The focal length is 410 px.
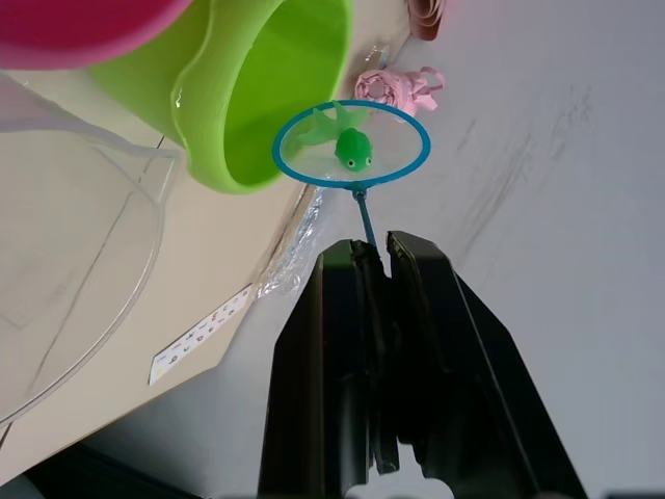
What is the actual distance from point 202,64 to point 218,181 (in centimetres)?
6.5

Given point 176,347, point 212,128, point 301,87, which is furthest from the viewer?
point 176,347

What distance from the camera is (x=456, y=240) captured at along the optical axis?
2.215 feet

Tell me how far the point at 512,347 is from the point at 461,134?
26.13 inches

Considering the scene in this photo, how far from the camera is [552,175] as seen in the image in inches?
24.96

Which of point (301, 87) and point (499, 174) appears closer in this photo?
point (301, 87)

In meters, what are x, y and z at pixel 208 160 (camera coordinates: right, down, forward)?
(-0.058, -0.040, 0.190)

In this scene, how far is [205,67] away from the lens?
15.3 cm

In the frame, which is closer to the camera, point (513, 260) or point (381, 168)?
point (381, 168)

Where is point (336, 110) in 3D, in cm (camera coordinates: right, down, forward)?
(0.2, -6.8, 20.4)

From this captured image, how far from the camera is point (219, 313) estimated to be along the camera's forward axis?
0.596m

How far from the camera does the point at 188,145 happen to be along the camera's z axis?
17.9 centimetres

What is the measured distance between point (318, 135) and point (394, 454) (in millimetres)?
167

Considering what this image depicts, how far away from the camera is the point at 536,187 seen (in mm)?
640

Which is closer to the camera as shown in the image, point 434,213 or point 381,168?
point 381,168

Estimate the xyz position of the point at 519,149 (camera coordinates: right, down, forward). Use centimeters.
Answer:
(30.2, -15.8, 65.5)

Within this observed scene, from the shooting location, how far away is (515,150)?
65.6 cm

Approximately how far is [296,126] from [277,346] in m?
0.153

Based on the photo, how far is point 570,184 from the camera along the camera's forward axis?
62.7 cm

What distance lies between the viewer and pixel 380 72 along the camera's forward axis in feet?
1.825

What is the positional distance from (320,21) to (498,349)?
20.8 cm

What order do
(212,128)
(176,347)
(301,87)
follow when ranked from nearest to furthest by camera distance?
(212,128) < (301,87) < (176,347)

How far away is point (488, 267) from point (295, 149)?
1.758ft
